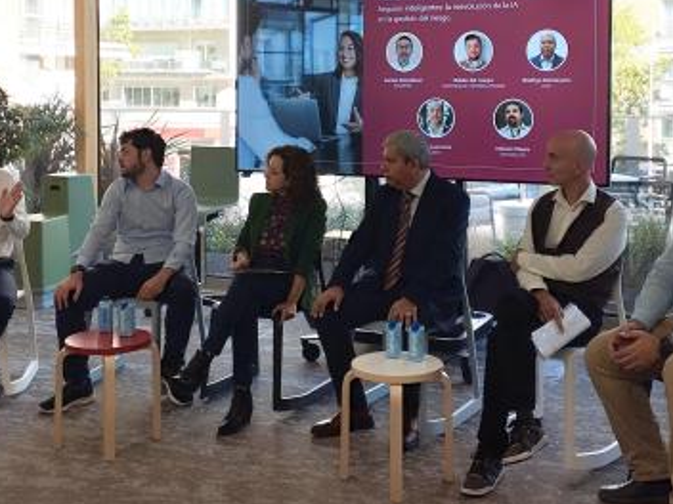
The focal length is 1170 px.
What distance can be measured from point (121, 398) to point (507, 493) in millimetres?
1908

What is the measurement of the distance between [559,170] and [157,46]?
413 cm

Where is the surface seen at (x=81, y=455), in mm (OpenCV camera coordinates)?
(-902, 720, 4182)

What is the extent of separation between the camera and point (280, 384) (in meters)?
4.74

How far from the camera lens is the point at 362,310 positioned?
4381 millimetres

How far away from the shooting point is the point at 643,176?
5990 millimetres

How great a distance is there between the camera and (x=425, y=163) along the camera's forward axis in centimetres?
440

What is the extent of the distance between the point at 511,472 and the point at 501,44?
2.09 meters

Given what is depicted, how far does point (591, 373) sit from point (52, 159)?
16.3ft

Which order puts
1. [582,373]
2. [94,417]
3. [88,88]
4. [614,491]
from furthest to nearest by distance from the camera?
1. [88,88]
2. [582,373]
3. [94,417]
4. [614,491]

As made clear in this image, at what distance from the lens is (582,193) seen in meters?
4.09

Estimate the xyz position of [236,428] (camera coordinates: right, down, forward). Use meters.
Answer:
(-0.38, 0.66, 4.42)

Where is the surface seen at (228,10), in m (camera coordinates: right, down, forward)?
(-0.66, -1.48, 7.16)

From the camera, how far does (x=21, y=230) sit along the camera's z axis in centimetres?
505

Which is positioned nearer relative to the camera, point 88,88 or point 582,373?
point 582,373

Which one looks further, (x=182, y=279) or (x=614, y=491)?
(x=182, y=279)

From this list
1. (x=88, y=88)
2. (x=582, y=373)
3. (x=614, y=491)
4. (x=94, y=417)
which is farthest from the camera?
(x=88, y=88)

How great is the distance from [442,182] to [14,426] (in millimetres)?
1893

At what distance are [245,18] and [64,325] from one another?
191cm

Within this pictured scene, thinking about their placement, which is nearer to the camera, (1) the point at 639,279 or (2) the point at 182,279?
(2) the point at 182,279

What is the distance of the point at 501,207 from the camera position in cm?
632

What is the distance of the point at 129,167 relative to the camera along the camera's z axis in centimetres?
493

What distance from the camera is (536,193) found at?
6.21 metres
